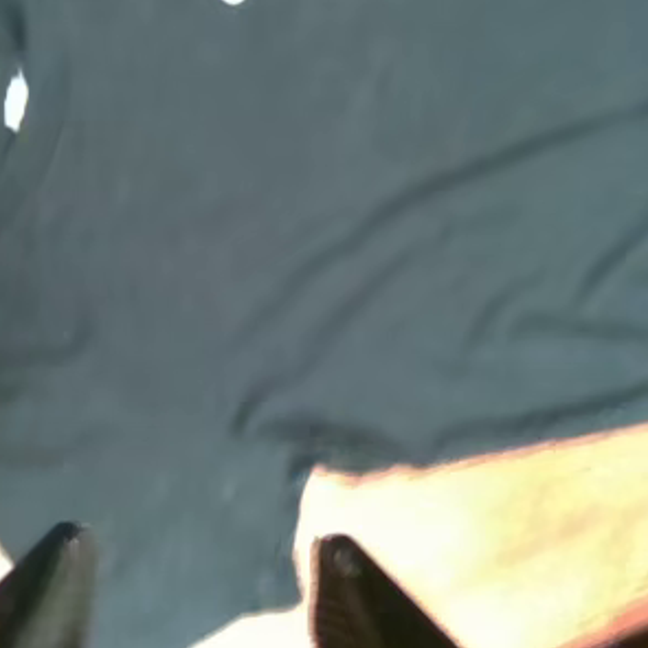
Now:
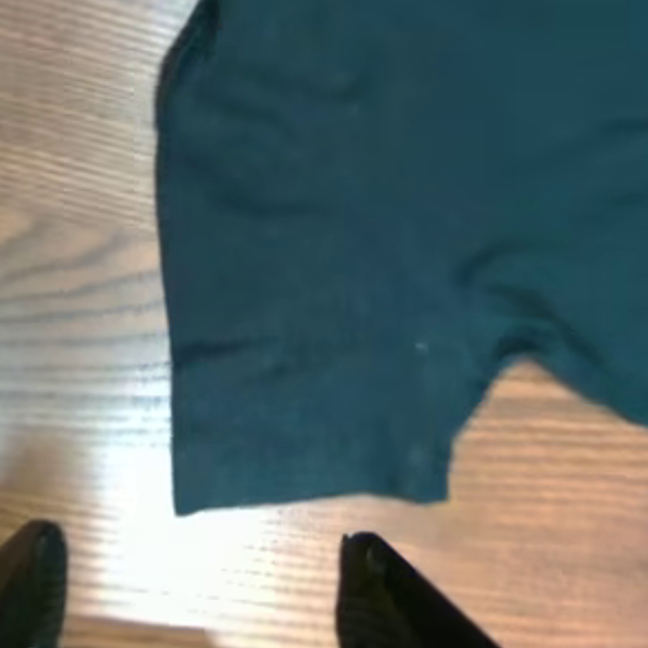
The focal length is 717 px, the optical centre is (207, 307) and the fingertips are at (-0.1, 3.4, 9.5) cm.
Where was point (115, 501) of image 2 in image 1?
out of view
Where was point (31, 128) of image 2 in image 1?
out of view
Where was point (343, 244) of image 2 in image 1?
[127, 449]
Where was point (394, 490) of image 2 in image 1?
[258, 608]
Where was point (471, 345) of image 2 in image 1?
[269, 473]
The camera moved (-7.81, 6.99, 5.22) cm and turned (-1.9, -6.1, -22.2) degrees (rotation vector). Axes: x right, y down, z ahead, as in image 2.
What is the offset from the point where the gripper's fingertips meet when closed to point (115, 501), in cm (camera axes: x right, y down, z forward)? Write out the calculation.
In image 1: out of view, so can't triangulate
Estimated depth ≈ 31.8 cm
Right of the camera = (x - centre x) × depth / focal length = (115 - 207) × 31.8 / 717 = -4.1 cm
Down from the camera = (y - centre y) × depth / focal length = (501 - 307) × 31.8 / 717 = 8.6 cm
Offset = (right, down, depth) - fingertips = (-4.1, 8.6, 31.8) - (-0.1, 3.4, 9.5) = (-4.0, 5.2, 22.3) cm
Between the fingers? no
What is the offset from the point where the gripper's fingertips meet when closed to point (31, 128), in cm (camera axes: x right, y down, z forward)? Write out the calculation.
In image 1: out of view, so can't triangulate
Estimated depth ≈ 26.3 cm
Right of the camera = (x - centre x) × depth / focal length = (31 - 207) × 26.3 / 717 = -6.5 cm
Down from the camera = (y - centre y) × depth / focal length = (128 - 307) × 26.3 / 717 = -6.6 cm
Offset = (right, down, depth) - fingertips = (-6.5, -6.6, 26.3) - (-0.1, 3.4, 9.5) = (-6.4, -10.0, 16.8) cm
Between the fingers? no
